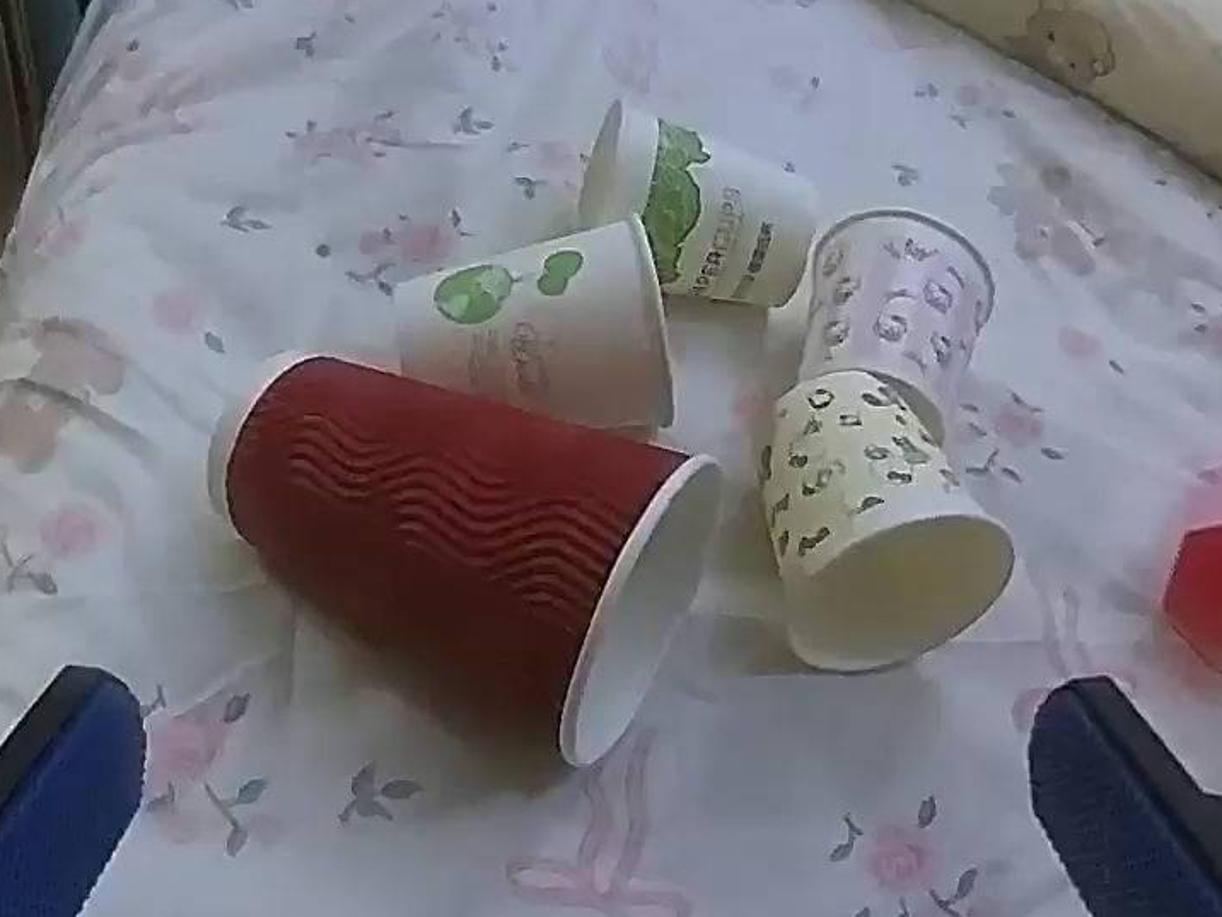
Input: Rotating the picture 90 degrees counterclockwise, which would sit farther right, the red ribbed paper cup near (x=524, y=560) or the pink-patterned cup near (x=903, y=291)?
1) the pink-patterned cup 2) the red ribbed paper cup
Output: 2)
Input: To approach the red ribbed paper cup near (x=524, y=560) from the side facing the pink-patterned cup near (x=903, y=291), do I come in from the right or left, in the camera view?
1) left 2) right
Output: 2)
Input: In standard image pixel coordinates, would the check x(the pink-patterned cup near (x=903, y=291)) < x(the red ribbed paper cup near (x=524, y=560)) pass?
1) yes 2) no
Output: 2)
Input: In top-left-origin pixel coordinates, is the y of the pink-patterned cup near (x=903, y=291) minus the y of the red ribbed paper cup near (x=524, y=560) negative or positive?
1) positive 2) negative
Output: 2)
